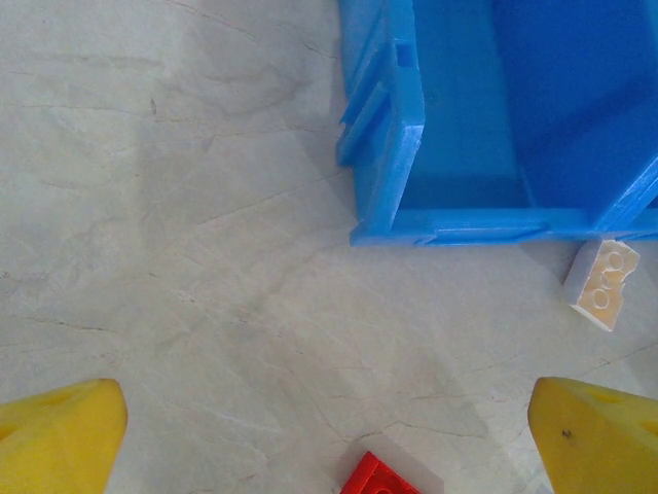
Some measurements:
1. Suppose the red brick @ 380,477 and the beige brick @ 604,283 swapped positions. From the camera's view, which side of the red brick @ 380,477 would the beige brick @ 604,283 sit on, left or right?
left
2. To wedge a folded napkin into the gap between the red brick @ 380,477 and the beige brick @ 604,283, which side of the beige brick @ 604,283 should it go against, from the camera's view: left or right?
left
